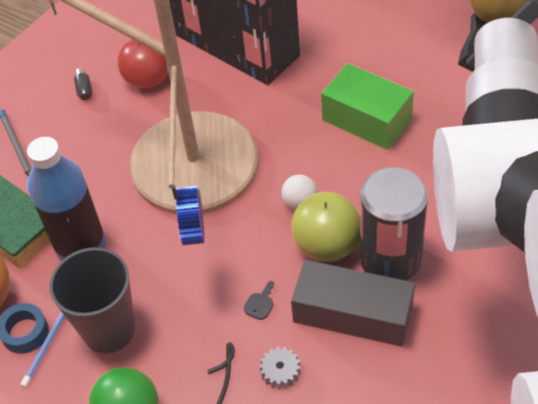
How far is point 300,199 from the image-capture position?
1.06 meters

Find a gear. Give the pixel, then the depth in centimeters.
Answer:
[278,374], 95.2 centimeters

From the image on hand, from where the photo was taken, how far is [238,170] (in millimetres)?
1112

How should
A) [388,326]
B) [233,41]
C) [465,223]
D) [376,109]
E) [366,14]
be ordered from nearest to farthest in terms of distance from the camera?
1. [465,223]
2. [388,326]
3. [376,109]
4. [233,41]
5. [366,14]

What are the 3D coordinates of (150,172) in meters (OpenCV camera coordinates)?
(-0.138, -0.034, 1.119)

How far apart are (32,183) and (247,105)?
0.32 m

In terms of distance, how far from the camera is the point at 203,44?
124.3 centimetres

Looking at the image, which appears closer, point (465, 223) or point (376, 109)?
point (465, 223)

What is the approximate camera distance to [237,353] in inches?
38.77

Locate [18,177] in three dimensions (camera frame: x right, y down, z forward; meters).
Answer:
(-0.298, -0.029, 1.147)

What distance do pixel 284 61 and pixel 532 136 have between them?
50.1 cm

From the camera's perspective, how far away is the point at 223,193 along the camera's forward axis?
109.3 centimetres

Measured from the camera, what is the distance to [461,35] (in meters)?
1.24

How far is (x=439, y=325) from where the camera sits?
988mm

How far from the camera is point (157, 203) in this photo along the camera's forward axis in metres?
1.09

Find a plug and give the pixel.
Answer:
(82, 84)

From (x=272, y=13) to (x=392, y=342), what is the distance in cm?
41.3

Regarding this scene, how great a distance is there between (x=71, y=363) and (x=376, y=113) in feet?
1.43

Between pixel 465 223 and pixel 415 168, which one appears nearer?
pixel 465 223
